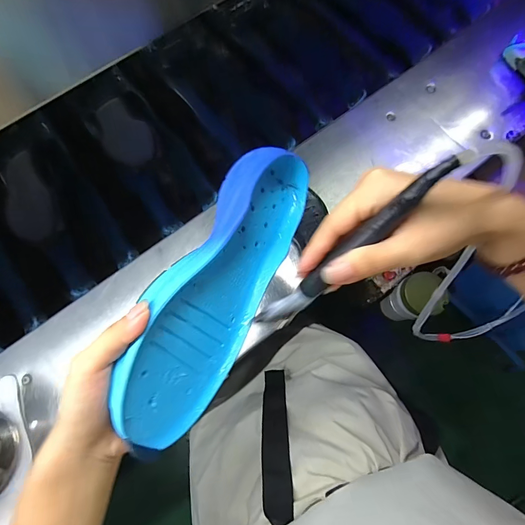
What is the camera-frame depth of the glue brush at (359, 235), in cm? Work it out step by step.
Edges: (267, 322), (467, 150)
True span across the view ≈ 17.2 cm
Apparent span = sqrt((467 - 267)^2 + (322 - 150)^2) = 264 px
Focal length ≈ 330 px
Distance from the camera = focal length * true span / apparent span = 330 * 17.2 / 264 = 21.5 cm
